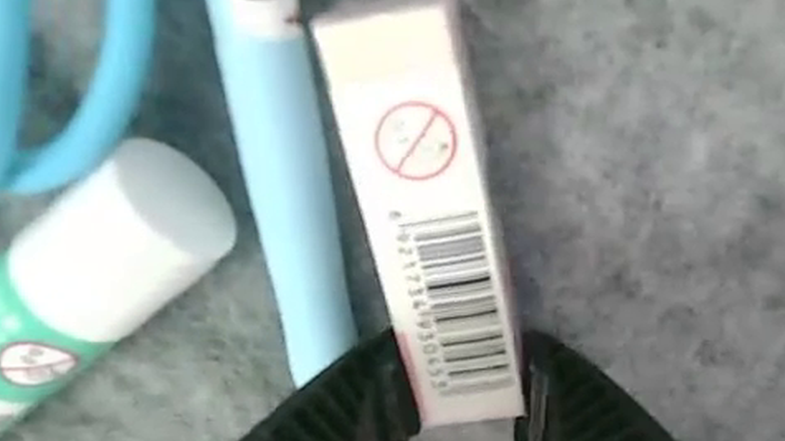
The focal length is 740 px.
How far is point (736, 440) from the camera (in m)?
0.127
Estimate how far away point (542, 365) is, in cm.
11.2
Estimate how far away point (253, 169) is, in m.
0.100
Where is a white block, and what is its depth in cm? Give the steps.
Location: (430, 255)
Edge pixels: (365, 226), (489, 201)
Span in pixels = sqrt((489 - 365)^2 + (226 - 201)^2) = 126 px
Actual span ≈ 1.7 cm
Distance from the camera = focal length * actual span / span in pixels = 740 * 1.7 / 126 = 10.0 cm
